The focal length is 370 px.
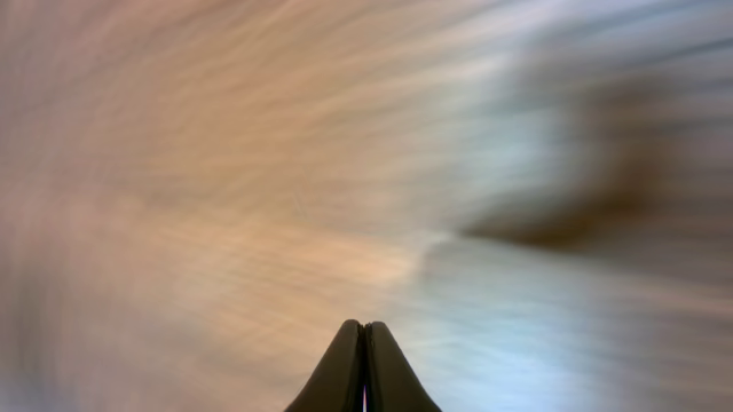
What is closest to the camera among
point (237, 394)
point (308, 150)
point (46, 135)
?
point (308, 150)

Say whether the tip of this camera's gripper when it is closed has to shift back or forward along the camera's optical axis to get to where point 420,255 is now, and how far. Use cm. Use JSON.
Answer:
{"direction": "forward", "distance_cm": 2.9}

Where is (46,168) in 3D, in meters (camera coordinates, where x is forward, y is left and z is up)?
(0.235, 0.202, 0.023)

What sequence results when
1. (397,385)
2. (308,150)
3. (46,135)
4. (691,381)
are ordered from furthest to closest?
(46,135), (308,150), (691,381), (397,385)

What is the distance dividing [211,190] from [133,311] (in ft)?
0.397

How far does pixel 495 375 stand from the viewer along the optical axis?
0.400 ft

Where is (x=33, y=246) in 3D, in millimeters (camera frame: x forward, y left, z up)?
(275, 246, -31)

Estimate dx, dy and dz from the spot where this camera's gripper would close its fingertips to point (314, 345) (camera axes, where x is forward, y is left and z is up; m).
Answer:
(0.064, 0.021, -0.025)

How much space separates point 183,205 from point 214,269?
0.034 metres

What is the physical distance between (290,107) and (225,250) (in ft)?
0.253

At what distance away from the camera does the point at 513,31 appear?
95 mm

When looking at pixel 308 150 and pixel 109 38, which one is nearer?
pixel 308 150

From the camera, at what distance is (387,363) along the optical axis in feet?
0.226

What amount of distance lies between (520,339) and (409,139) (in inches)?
2.80

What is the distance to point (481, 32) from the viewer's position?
0.099 meters

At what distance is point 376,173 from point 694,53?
0.276 ft

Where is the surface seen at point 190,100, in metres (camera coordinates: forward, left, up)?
(0.158, 0.073, 0.045)

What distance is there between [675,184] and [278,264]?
13.3 centimetres

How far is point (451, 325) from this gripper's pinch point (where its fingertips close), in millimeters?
43

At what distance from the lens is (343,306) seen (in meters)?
0.146

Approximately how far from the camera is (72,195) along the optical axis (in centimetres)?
22.7

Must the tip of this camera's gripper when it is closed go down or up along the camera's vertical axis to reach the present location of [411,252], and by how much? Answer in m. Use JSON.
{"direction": "up", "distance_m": 0.019}

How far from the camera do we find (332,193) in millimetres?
135

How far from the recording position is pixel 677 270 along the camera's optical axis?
91 millimetres

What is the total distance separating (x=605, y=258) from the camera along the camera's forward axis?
0.098 meters

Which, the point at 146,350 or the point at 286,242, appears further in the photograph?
the point at 146,350

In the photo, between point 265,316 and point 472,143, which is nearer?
point 472,143
